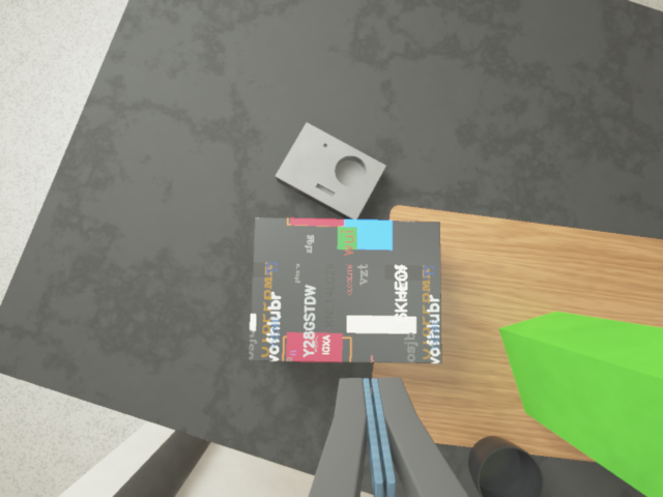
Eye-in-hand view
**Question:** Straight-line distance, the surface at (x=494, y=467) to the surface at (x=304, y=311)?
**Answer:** 0.262 m

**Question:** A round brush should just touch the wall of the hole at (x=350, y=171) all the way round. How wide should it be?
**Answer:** 0.033 m

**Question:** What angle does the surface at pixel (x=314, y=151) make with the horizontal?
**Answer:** 0°

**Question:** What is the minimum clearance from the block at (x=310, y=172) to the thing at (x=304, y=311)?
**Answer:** 0.008 m

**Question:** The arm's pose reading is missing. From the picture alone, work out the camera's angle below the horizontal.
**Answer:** 85°

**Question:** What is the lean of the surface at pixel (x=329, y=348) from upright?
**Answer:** 90°

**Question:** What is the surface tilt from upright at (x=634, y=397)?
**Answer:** 0°

